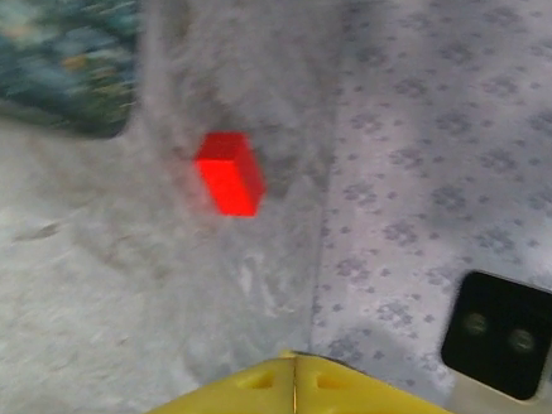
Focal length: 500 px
From the lens, the red block at [228, 173] is about 34.6 cm away.
In camera coordinates, the surface at [22, 326] has a depth of 21.5 cm.
Ranking the surface at [507, 303] and the surface at [445, 303] by depth, the farther comes out as the surface at [445, 303].
Looking through the camera, the surface at [389, 107] is about 76.8 cm away.
